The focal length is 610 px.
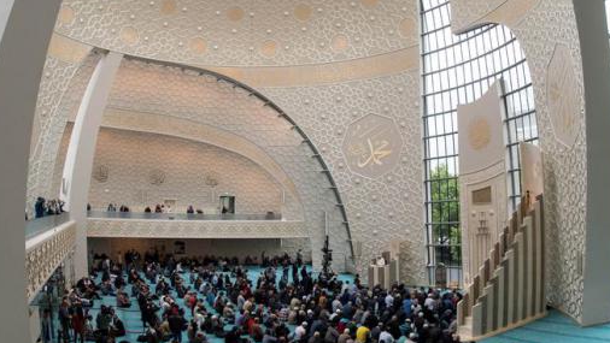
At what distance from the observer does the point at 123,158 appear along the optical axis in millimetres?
36725

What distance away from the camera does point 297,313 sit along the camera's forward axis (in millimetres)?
18647

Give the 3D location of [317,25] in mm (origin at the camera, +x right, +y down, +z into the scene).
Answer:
(631, -7654, 32567)

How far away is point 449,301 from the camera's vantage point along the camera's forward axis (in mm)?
20552

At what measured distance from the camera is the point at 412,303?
1989 cm

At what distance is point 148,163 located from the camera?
37468 mm

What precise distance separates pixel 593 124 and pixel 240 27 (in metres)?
20.3

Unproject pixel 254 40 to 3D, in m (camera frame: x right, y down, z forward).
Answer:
(-2.69, -7.00, 32.74)

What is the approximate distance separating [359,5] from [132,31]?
11.4 metres

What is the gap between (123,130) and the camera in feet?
119

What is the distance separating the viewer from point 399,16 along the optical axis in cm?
3100

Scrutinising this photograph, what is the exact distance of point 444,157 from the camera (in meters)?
30.1

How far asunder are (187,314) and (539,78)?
1386cm

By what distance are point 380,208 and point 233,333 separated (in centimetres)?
1718

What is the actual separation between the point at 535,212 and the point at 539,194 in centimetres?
64

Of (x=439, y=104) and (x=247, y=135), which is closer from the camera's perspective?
(x=439, y=104)

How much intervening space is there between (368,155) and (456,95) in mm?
5513

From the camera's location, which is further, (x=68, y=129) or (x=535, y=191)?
(x=68, y=129)

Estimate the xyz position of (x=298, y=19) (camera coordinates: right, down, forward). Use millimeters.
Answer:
(-378, -7971, 32483)

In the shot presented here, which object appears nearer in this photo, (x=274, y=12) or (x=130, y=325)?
(x=130, y=325)

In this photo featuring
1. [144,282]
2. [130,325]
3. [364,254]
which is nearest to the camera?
[130,325]

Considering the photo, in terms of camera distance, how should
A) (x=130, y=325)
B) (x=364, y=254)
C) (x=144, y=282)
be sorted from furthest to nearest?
(x=364, y=254) → (x=144, y=282) → (x=130, y=325)

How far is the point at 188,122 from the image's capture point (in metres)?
35.7
